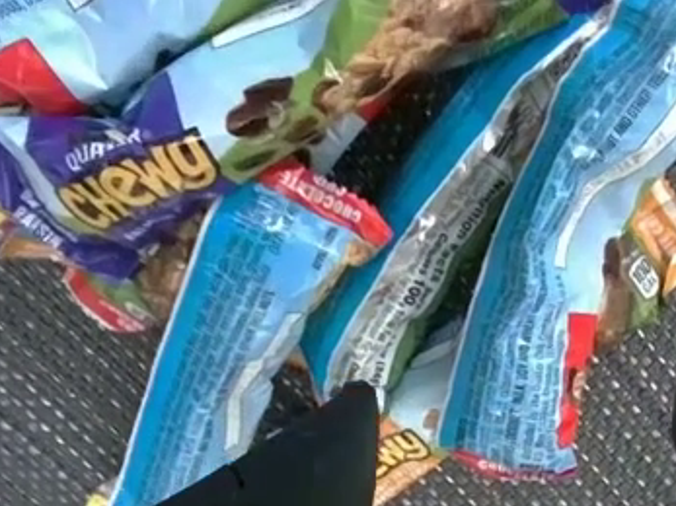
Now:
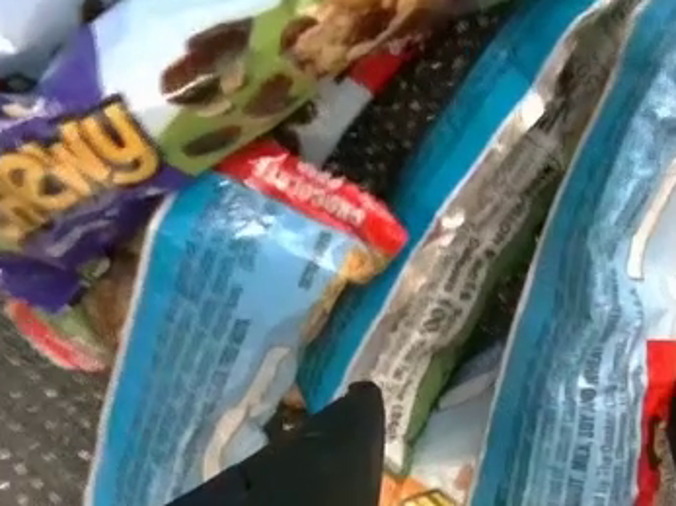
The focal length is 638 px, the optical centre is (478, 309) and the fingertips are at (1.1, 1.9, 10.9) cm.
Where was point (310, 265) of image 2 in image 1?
[321, 252]
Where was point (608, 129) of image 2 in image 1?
[540, 161]
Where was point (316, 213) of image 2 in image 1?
[326, 212]
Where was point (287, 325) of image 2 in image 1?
[301, 297]
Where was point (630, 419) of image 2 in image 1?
[554, 368]
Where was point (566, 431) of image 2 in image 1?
[508, 375]
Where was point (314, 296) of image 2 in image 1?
[323, 275]
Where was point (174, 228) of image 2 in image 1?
[222, 222]
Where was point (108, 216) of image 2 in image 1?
[173, 212]
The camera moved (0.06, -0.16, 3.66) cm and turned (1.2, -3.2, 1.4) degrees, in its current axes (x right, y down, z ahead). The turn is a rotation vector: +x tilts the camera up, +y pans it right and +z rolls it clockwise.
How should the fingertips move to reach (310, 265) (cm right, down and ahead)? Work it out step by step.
Match in image 1: (321, 252)
Lens distortion: small
Corrected for the turn = (321, 252) rotated by (-1.2, 3.2, -1.4) degrees = (357, 269)
Parallax in x = 357 - 310 = 47 px
Pixels from centre = 357 - 478 = -121 px
Depth = (focal length * move right - pixels from centre * move ahead) / parallax = (638 * 0.06 - (-121) * 3.66) / 47 = (38.28 - (-442.86)) / 47 = 481.14 / 47 = 10.2 cm
Right of the camera = (x - centre x) * depth / focal length = (310 - 478) * 10.2 / 638 = -2.7 cm
Down from the camera = (y - centre y) * depth / focal length = (265 - 309) * 10.2 / 638 = -0.7 cm
Offset = (right, down, depth) - fingertips = (-2.7, -0.7, 10.2) - (1.1, 1.9, 10.9) = (-3.8, -2.6, -0.7) cm
Would closing now pinch that exact spot? no
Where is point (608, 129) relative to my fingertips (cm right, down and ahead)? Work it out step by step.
Match in image 1: (540, 161)
Lens distortion: small
Corrected for the turn = (540, 161) rotated by (-1.2, 3.2, -1.4) degrees = (572, 172)
Parallax in y = 172 - 129 = 43 px
Pixels from centre = 172 - 309 = -137 px
Depth = (focal length * move down - pixels from centre * move ahead) / parallax = (638 * (-0.16) - (-137) * 3.66) / 43 = (-102.08 - (-501.42)) / 43 = 399.34 / 43 = 9.3 cm
Right of the camera = (x - centre x) * depth / focal length = (608 - 478) * 9.3 / 638 = 1.9 cm
Down from the camera = (y - centre y) * depth / focal length = (129 - 309) * 9.3 / 638 = -2.6 cm
Offset = (right, down, depth) - fingertips = (1.9, -2.6, 9.3) - (1.1, 1.9, 10.9) = (0.8, -4.5, -1.6) cm
Would closing now pinch that exact spot? no
